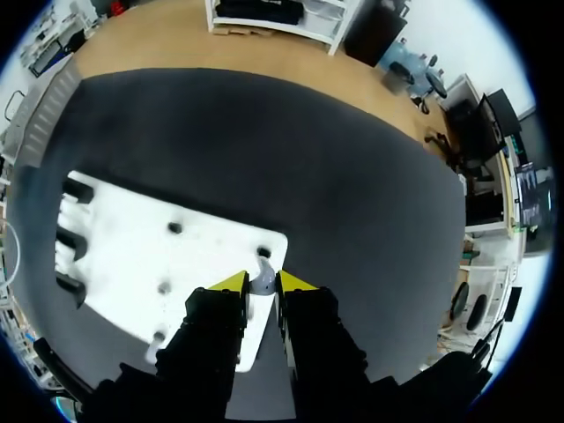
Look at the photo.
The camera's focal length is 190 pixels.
The camera's distance to the point at (227,174) is greater than its distance to the point at (298,294) by 8.9cm.
The camera's distance to the point at (283,65) is greater than its distance to the point at (251,115) by 91.2cm.
The camera's distance to the point at (341,74) is greater than its distance to the point at (213,94) by 97.7cm.
The z-distance from the camera to the point at (326,71) is 114.2cm.
The vector from the point at (341,74) to the point at (227,174) has a length of 156.6cm.
